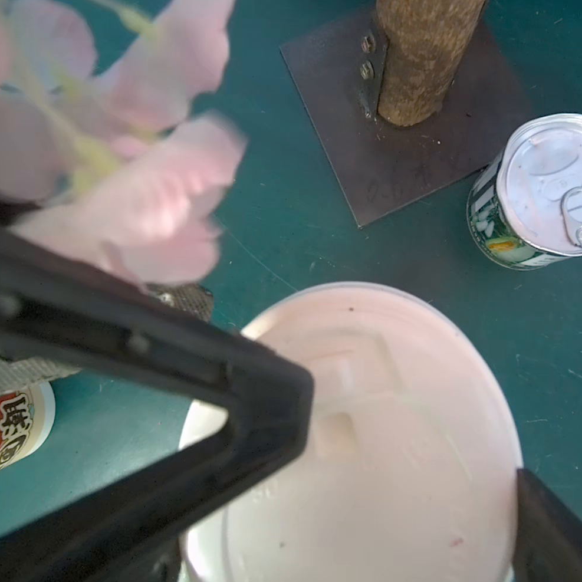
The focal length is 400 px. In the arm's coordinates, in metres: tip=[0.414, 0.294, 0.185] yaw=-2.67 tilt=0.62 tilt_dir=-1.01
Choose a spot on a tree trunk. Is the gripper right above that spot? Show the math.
Tree trunk: pixel (431, 30)
Where the gripper would land: (337, 511)
Gap right in the image ~ 0.040 m
Gap up in the image ~ 0.178 m
Image right, in the arm's axes = (cos(yaw), sin(yaw)) = (cos(-2.67), sin(-2.67)) = (-0.891, -0.454)
Image up, in the arm's axes = (-sin(yaw), cos(yaw)) = (0.454, -0.891)
Move = gap right * image right + gap up * image up = 0.040 * (-0.891, -0.454) + 0.178 * (0.454, -0.891) = (0.045, -0.177) m
New position = tip + move = (0.414, 0.294) + (0.045, -0.177) = (0.459, 0.117) m
Length of the move = sqrt(0.045**2 + (-0.177)**2) = 0.183 m
Lined up (within 0.02 m)? 0.183 >= 0.02, so no
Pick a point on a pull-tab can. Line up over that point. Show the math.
Pull-tab can: pixel (556, 187)
Where the gripper would land: (337, 511)
Gap right in the image ~ 0.113 m
Gap up in the image ~ 0.118 m
Image right, in the arm's axes = (cos(yaw), sin(yaw)) = (cos(-2.67), sin(-2.67)) = (-0.891, -0.454)
Image up, in the arm's axes = (-sin(yaw), cos(yaw)) = (0.454, -0.891)
Move = gap right * image right + gap up * image up = 0.113 * (-0.891, -0.454) + 0.118 * (0.454, -0.891) = (-0.047, -0.156) m
New position = tip + move = (0.414, 0.294) + (-0.047, -0.156) = (0.367, 0.138) m
Length of the move = sqrt((-0.047)**2 + (-0.156)**2) = 0.163 m
Lined up before the move (within 0.02 m)? 0.163 >= 0.02, so no
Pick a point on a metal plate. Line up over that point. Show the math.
Metal plate: pixel (420, 146)
Where the gripper would land: (337, 511)
Gap right in the image ~ 0.049 m
Gap up in the image ~ 0.170 m
Image right, in the arm's axes = (cos(yaw), sin(yaw)) = (cos(-2.67), sin(-2.67)) = (-0.891, -0.454)
Image up, in the arm's axes = (-sin(yaw), cos(yaw)) = (0.454, -0.891)
Move = gap right * image right + gap up * image up = 0.049 * (-0.891, -0.454) + 0.170 * (0.454, -0.891) = (0.034, -0.174) m
New position = tip + move = (0.414, 0.294) + (0.034, -0.174) = (0.448, 0.120) m
Length of the move = sqrt(0.034**2 + (-0.174)**2) = 0.177 m
Lined up before the move (within 0.02 m)? 0.177 >= 0.02, so no
